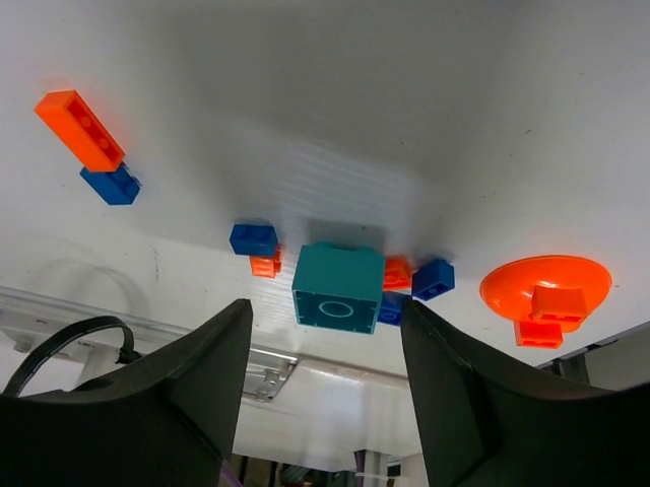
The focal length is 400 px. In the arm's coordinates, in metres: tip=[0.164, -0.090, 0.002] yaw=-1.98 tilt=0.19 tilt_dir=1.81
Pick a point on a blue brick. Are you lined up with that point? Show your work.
Blue brick: pixel (434, 278)
Going straight down, the gripper lands at: (325, 303)
Offset right in the image ≈ 0.039 m
Offset up in the image ≈ 0.006 m
Image right, in the arm's axes = (cos(yaw), sin(yaw)) = (cos(-1.98), sin(-1.98)) = (-0.398, -0.917)
Image up, in the arm's axes = (-sin(yaw), cos(yaw)) = (0.917, -0.398)
Move = offset right × image right + offset up × image up = 0.039 × (-0.398, -0.917) + 0.006 × (0.917, -0.398) = (-0.010, -0.038) m
Goal = tip + move = (0.164, -0.090) + (-0.010, -0.038) = (0.154, -0.128) m
Length of the move = √((-0.010)² + (-0.038)²) = 0.039 m
Lined up (within 0.02 m)? 0.039 ≥ 0.02, so no
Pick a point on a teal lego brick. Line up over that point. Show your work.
Teal lego brick: pixel (337, 288)
Going straight down, the gripper lands at: (325, 303)
Offset right in the image ≈ 0.005 m
Offset up in the image ≈ 0.013 m
Image right, in the arm's axes = (cos(yaw), sin(yaw)) = (cos(-1.98), sin(-1.98)) = (-0.398, -0.917)
Image up, in the arm's axes = (-sin(yaw), cos(yaw)) = (0.917, -0.398)
Move = offset right × image right + offset up × image up = 0.005 × (-0.398, -0.917) + 0.013 × (0.917, -0.398) = (0.010, -0.010) m
Goal = tip + move = (0.164, -0.090) + (0.010, -0.010) = (0.174, -0.100) m
Length of the move = √(0.010² + (-0.010)²) = 0.014 m
Lined up already (within 0.02 m)? 0.014 < 0.02, so yes
